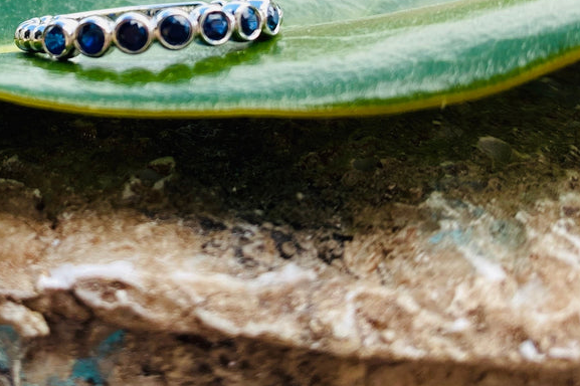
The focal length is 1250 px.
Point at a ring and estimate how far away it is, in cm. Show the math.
Position in the image: (149, 26)
Edge pixels: (14, 38), (281, 16)
Size in pixels = √((281 − 14)² + (38 − 16)²) = 268 px
Real size ≈ 1.9 cm
Depth = focal length × real size ÷ size in pixels = 1250 × 1.9 ÷ 268 = 8.9 cm
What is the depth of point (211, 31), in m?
0.087
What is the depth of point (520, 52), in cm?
8.0
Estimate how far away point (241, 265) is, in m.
0.085
